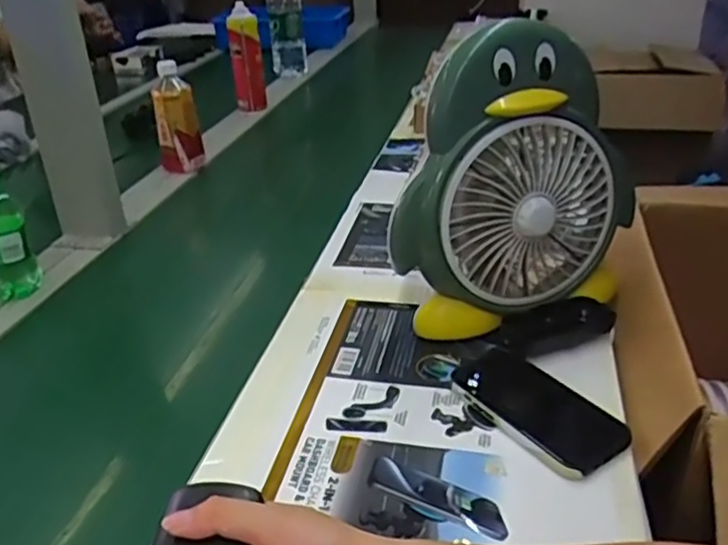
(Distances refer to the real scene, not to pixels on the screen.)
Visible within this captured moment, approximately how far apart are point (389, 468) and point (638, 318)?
29.7 cm

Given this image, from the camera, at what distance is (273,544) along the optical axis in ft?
1.15

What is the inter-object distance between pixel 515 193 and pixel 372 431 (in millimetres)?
260

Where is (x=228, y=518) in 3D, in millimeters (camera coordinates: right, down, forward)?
(-70, 127, 352)

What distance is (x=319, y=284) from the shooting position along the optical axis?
79.8 cm

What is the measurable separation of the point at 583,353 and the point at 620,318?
0.07 metres

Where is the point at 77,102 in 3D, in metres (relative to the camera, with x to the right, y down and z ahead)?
(-0.373, -0.222, 0.885)

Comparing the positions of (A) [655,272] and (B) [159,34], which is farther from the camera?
(B) [159,34]

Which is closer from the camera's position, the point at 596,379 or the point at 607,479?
the point at 607,479

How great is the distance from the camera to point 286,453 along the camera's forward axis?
0.57 m

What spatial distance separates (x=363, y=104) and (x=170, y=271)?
4.242 ft

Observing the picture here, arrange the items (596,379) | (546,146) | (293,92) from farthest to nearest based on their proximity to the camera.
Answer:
(293,92)
(546,146)
(596,379)

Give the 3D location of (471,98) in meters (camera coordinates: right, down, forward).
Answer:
(0.098, -0.159, 0.624)

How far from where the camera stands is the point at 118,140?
5.023 ft

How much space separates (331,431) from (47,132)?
24.01 inches

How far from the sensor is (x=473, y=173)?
633 mm

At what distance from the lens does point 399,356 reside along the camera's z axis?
2.212ft

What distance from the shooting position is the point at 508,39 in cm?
60.4

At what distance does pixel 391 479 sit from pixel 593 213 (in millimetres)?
342

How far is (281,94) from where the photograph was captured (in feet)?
5.77

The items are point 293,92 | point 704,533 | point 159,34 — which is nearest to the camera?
point 704,533

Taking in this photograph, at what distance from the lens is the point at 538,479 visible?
0.52m

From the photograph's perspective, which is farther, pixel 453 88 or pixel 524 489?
pixel 453 88
